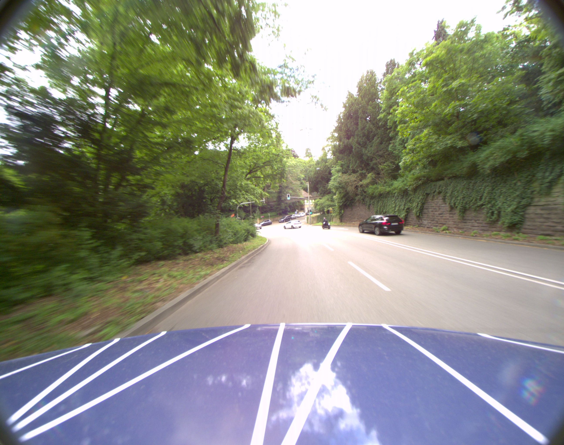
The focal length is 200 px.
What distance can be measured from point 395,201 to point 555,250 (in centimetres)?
1313

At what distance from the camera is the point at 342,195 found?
29.3m

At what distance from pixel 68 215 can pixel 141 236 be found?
77.5 inches

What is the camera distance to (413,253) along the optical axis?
8.87 m

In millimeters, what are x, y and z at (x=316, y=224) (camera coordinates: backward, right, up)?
(-36537, 6147, 57)

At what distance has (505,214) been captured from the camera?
10036 millimetres

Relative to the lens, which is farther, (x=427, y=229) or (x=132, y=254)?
(x=427, y=229)

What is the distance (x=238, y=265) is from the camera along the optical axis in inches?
296

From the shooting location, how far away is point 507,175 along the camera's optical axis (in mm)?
10031

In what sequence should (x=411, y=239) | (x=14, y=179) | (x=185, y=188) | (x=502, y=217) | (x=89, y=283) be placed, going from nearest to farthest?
(x=89, y=283) → (x=14, y=179) → (x=502, y=217) → (x=411, y=239) → (x=185, y=188)

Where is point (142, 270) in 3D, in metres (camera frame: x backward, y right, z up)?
(-6.22, -4.43, -1.45)

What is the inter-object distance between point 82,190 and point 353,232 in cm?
2015

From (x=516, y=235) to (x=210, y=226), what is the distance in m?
15.2

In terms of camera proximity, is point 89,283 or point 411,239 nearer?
point 89,283

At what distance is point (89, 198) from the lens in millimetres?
5788

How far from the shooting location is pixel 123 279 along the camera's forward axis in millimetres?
5213

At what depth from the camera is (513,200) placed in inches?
380

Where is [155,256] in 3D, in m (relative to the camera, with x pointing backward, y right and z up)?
(-6.99, -4.51, -1.11)

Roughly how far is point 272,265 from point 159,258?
442 cm

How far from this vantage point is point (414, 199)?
17.6 metres

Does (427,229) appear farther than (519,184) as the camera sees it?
Yes

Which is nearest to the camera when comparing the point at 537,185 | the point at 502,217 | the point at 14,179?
the point at 14,179

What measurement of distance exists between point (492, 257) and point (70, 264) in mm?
13169
